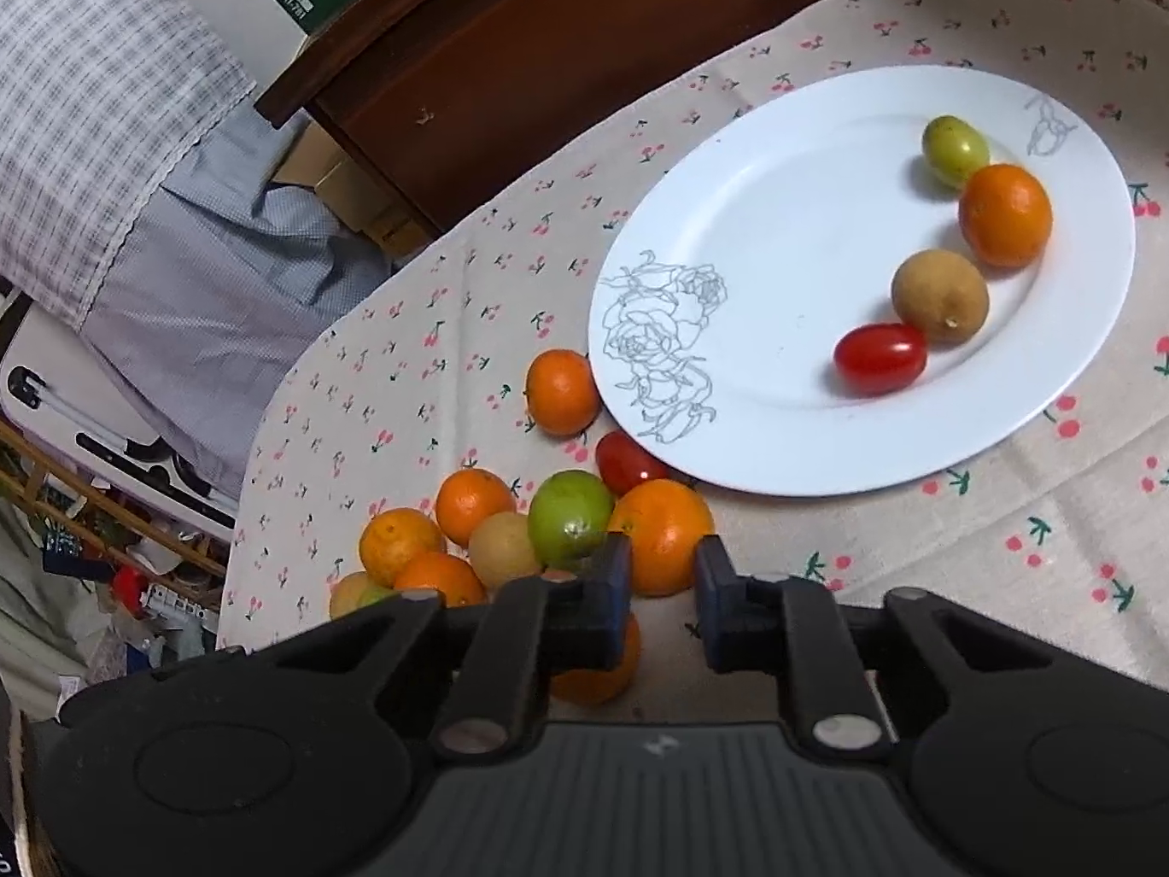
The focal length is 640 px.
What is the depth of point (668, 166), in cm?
31.1
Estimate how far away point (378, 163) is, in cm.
41.7
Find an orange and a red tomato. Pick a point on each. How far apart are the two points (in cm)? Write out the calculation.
Orange: at (1007, 208), depth ~ 15.7 cm
Red tomato: at (879, 359), depth ~ 16.6 cm
Offset in the image plane ~ 5.9 cm
Depth offset = 16.6 - 15.7 = 0.9 cm
Straight-line distance = sqrt(offset in the image plane**2 + depth offset**2) = sqrt(5.9**2 + 0.9**2) = 6.0 cm
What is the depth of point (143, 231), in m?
0.464
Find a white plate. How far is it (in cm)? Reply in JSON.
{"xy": [774, 242], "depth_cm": 23.5}
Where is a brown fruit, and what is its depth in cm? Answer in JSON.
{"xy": [940, 293], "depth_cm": 15.8}
